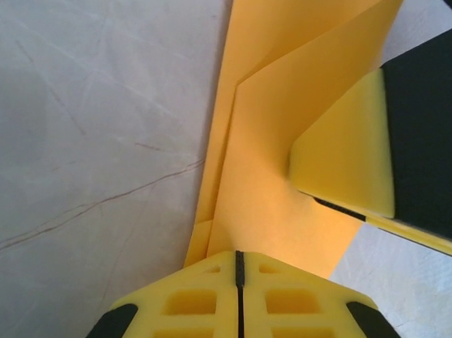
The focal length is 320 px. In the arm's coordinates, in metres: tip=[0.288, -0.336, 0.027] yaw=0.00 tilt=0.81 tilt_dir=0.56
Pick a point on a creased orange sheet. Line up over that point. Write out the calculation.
Creased orange sheet: at (308, 34)
Spot straight below the gripper: (222, 260)
Offset right in the picture ≈ 0.037 m
Offset up in the picture ≈ 0.075 m
Picture right, in the arm's axes = (cos(yaw), sin(yaw)) = (cos(0.00), sin(0.00)) = (1.000, 0.000)
Picture up, in the arm's axes = (-sin(yaw), cos(yaw)) = (0.000, 1.000)
Move = offset right · picture right + offset up · picture up = 0.037 · (1.000, 0.000) + 0.075 · (0.000, 1.000) = (0.037, 0.075) m
New position = tip + move = (0.288, -0.336) + (0.037, 0.075) = (0.325, -0.261) m
Distance to move = √(0.037² + 0.075²) = 0.084 m
Lined up to begin with (within 0.02 m)? 0.084 ≥ 0.02, so no
